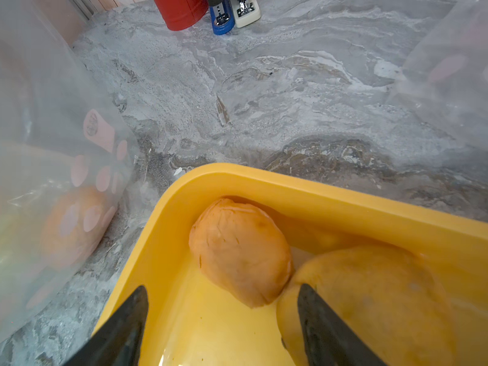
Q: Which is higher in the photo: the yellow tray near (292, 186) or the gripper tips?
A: the yellow tray near (292, 186)
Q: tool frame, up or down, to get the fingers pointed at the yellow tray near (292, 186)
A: up
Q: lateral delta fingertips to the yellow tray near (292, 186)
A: right 4.1 cm
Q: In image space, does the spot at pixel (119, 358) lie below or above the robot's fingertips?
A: below
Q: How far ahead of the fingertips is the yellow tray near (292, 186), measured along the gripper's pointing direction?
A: approx. 5.0 cm
